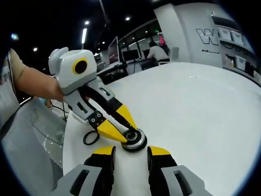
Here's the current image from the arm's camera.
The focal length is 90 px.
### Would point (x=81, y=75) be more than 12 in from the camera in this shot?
No.

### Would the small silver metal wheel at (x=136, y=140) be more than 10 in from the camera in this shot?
No.

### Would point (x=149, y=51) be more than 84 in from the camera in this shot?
Yes.

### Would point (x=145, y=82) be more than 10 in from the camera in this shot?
Yes.

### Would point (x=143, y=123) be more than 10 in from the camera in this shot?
No.

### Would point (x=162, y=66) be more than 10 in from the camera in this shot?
Yes.

